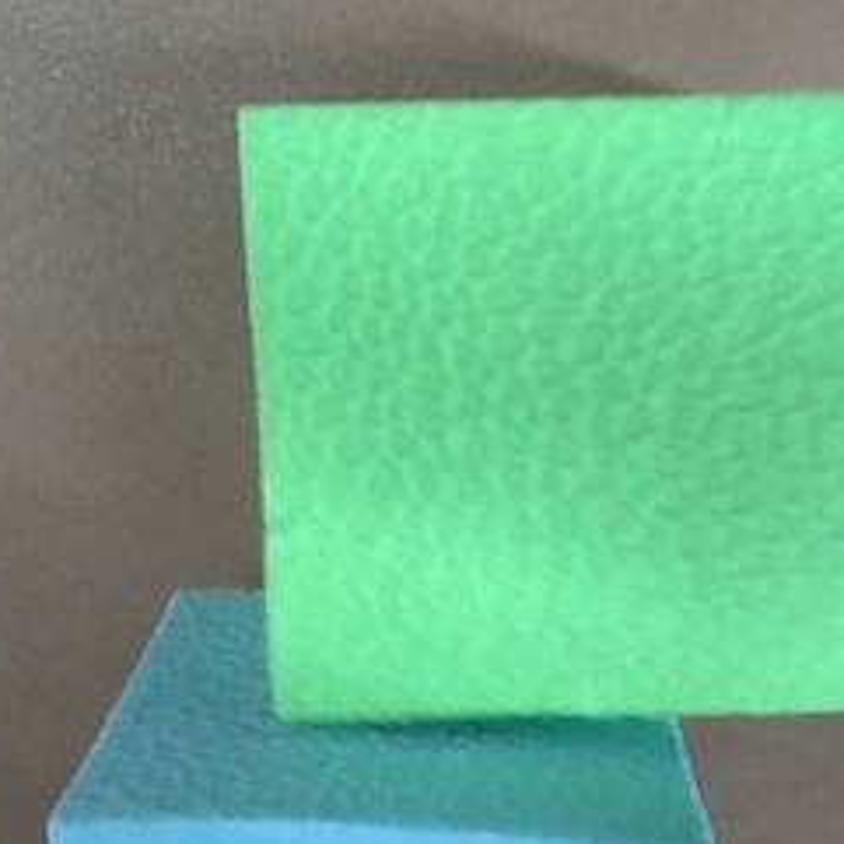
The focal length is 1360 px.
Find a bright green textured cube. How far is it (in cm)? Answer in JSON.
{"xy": [572, 404], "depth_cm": 12.7}
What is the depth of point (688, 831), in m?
0.126
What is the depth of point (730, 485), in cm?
12.9
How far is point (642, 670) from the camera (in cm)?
13.4
